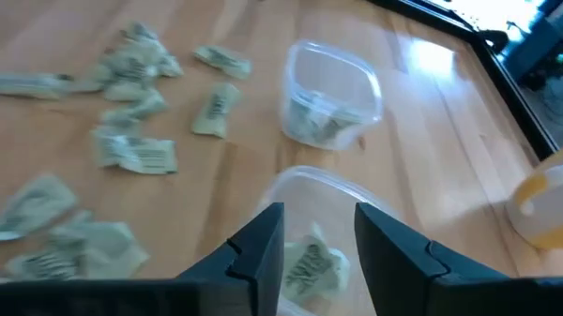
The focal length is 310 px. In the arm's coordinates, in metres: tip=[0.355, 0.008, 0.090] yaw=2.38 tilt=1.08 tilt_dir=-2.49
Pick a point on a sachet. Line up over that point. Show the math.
Sachet: at (309, 265)
Where the gripper would land: (267, 302)
Error right in the image ~ 0.022 m
Error up in the image ~ 0.019 m
Image right, in the arm's axes = (cos(yaw), sin(yaw)) = (cos(2.38), sin(2.38)) = (-0.724, 0.690)
Image up, in the arm's axes = (-sin(yaw), cos(yaw)) = (-0.690, -0.724)
Move = error right * image right + error up * image up = 0.022 * (-0.724, 0.690) + 0.019 * (-0.690, -0.724) = (-0.029, 0.001) m
Goal = tip + move = (0.355, 0.008) + (-0.029, 0.001) = (0.326, 0.009) m
Length of the move = sqrt((-0.029)**2 + 0.001**2) = 0.029 m
Already lined up (within 0.02 m)? 0.029 >= 0.02, so no
